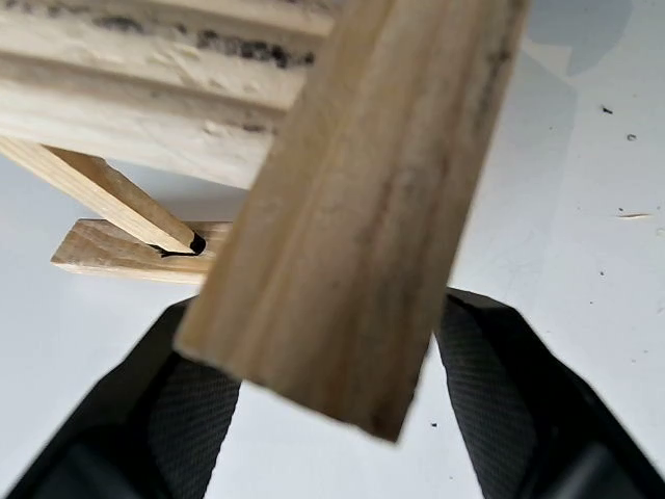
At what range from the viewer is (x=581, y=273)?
149mm

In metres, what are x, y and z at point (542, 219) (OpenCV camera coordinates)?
(0.104, -0.026, 0.162)

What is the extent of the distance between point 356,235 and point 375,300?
0.014 m

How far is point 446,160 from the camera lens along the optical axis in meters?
0.067

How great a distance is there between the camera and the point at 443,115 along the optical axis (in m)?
0.068

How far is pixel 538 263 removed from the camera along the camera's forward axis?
0.510 feet

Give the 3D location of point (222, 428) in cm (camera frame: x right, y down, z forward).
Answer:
(-2.9, 3.9, 7.8)

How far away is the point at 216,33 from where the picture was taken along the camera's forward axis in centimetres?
6.4

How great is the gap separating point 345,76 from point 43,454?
87mm

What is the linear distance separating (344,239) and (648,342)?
153mm

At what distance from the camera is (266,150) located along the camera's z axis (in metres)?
0.070

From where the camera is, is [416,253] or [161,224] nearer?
[416,253]

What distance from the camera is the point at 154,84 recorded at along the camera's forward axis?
0.220 feet

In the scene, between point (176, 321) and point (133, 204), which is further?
point (133, 204)

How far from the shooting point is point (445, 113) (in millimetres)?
68

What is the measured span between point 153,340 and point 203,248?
0.440 ft

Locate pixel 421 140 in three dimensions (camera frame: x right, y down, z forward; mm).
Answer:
(17, -28, 67)

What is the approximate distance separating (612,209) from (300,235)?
17.3cm

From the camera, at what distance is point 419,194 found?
0.065 metres

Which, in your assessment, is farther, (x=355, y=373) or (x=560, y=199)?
(x=560, y=199)

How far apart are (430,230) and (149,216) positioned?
14.6 cm
